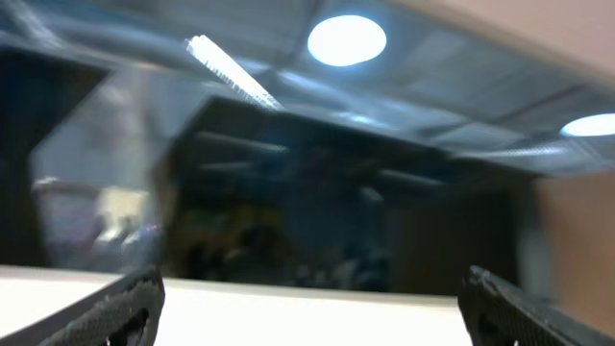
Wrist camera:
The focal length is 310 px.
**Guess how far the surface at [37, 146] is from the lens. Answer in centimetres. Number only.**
181.2

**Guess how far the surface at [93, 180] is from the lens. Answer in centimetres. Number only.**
193.2

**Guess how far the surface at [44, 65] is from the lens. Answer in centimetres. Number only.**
199.3

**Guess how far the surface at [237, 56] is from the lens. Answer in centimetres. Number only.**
173.1

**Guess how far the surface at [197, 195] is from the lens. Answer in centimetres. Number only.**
251.6

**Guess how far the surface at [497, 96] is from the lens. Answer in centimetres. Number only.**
167.4

